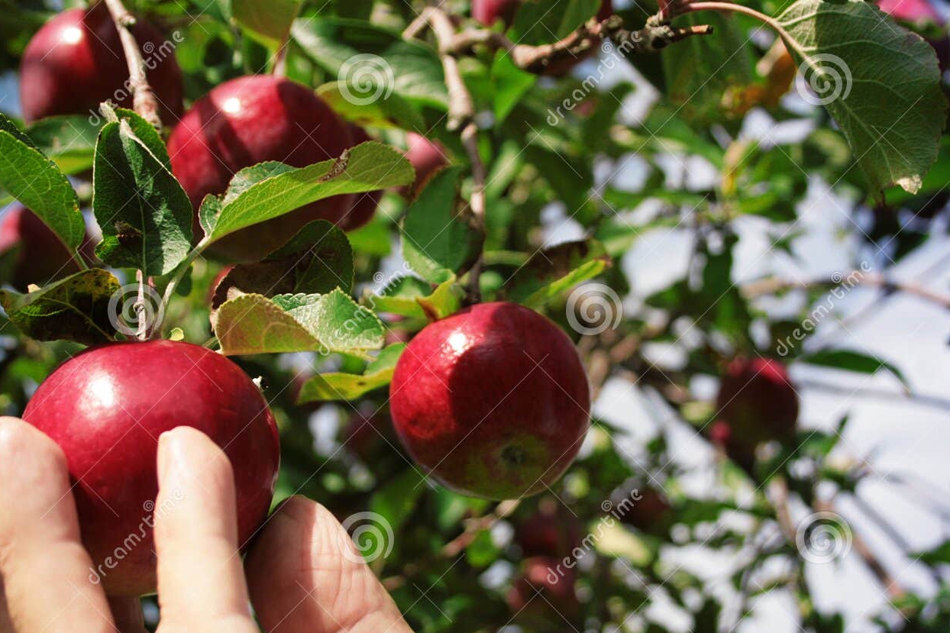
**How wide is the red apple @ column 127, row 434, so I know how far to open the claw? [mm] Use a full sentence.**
A grasp on the red apple @ column 127, row 434 requires a jaw opening of about 67 millimeters.

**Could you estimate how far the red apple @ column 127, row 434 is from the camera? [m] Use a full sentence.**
The depth of the red apple @ column 127, row 434 is 0.364 meters.

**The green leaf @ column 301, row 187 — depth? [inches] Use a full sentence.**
The green leaf @ column 301, row 187 has a depth from the camera of 15.1 inches.

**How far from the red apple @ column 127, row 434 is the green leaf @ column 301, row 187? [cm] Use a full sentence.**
Going straight from the green leaf @ column 301, row 187 to the red apple @ column 127, row 434 covers 8.3 centimeters.

